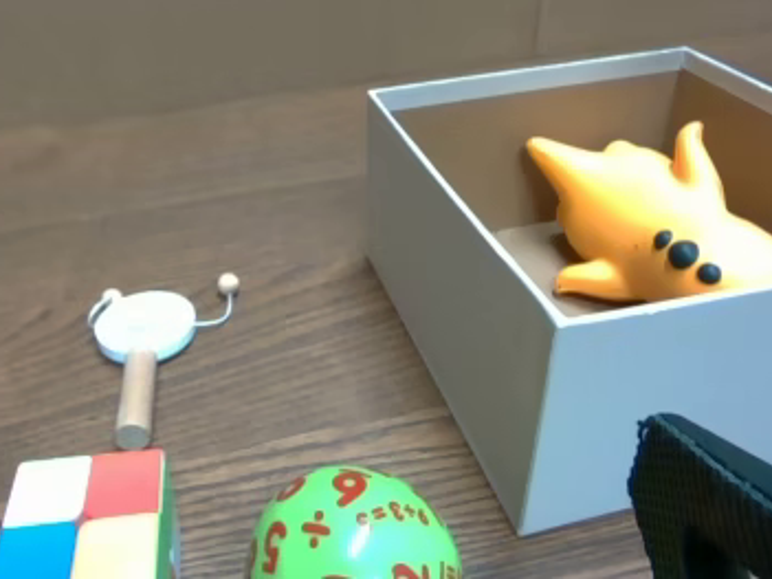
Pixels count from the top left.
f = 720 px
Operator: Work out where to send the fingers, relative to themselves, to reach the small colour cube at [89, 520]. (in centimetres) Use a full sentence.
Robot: In the tool frame, the small colour cube at [89, 520] is offset from the fingertips by 6.2cm left, 11.9cm down and 8.2cm forward.
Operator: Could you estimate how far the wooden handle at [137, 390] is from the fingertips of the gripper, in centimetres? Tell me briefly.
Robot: Distance from the fingertips to the wooden handle at [137, 390]: 23.4cm.
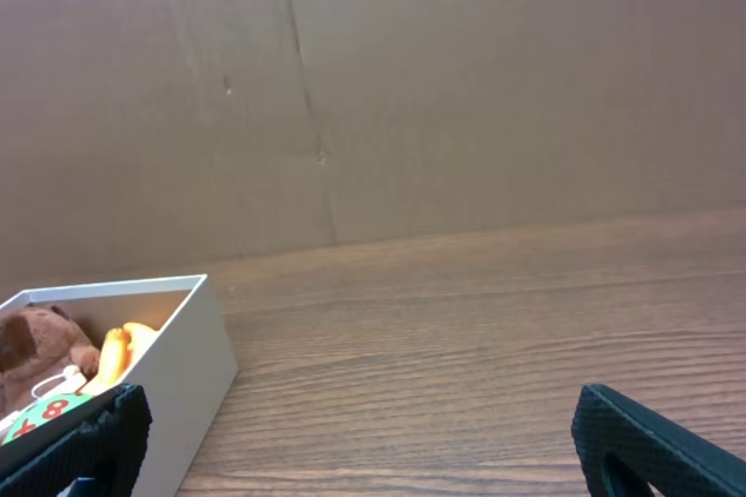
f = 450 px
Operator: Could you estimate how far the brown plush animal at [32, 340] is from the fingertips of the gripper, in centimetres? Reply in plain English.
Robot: Distance from the fingertips to the brown plush animal at [32, 340]: 35.6cm.
